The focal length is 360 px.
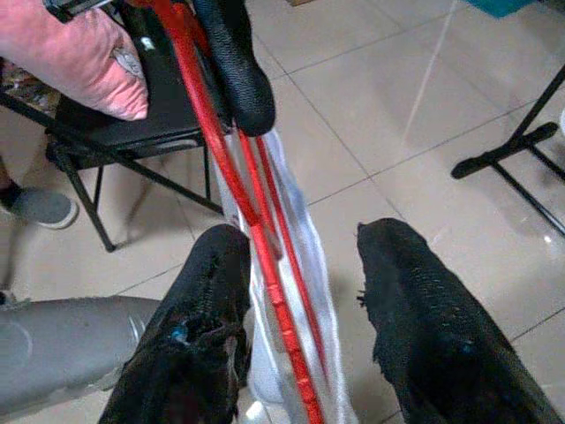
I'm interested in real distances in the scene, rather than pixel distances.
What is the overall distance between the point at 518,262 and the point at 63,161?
1091 millimetres

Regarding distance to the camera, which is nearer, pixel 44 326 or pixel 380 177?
pixel 44 326

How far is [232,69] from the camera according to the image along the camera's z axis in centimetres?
11.8

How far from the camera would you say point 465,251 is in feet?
2.997

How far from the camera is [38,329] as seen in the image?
0.280 metres

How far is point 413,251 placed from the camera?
0.253 feet

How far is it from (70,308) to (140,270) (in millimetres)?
705

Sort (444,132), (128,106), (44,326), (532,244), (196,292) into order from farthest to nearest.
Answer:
1. (444,132)
2. (532,244)
3. (128,106)
4. (44,326)
5. (196,292)

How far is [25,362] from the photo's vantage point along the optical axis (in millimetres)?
263

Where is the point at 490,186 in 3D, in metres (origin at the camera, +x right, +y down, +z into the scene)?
(0.590, -0.057, 1.003)

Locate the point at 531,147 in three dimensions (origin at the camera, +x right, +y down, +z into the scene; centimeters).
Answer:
(73.5, -17.5, 104.2)

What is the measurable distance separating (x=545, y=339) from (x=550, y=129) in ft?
2.034

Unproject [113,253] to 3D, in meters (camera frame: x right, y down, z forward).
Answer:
(-0.498, 0.135, 1.021)

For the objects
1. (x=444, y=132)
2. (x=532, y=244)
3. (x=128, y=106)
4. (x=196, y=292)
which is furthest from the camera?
(x=444, y=132)

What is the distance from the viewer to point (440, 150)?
107.9cm

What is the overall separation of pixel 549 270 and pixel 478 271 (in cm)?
17.4

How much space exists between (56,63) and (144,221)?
547 millimetres

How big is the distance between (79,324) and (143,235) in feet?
2.526

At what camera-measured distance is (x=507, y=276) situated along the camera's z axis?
87.6 cm

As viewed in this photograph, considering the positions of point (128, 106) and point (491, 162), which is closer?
point (128, 106)

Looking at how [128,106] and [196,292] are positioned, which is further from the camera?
[128,106]

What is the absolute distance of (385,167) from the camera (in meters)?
1.065

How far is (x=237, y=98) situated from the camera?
0.118m
